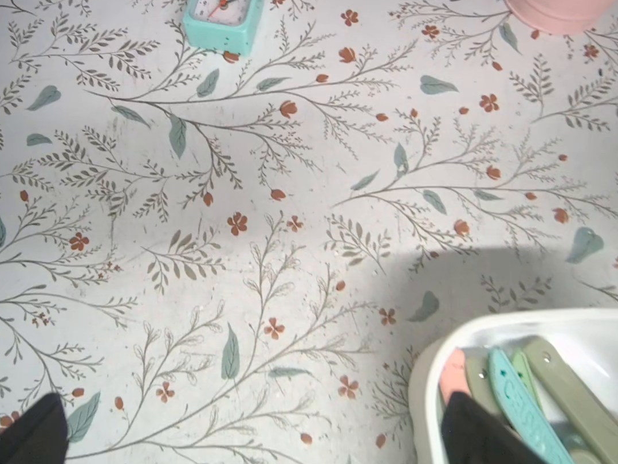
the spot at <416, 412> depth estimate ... 0.252 meters
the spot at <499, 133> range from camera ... 0.342 meters
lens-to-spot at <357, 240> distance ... 0.310 meters
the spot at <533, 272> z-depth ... 0.318 meters
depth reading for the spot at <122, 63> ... 0.323 meters
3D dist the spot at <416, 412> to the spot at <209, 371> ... 0.136 meters
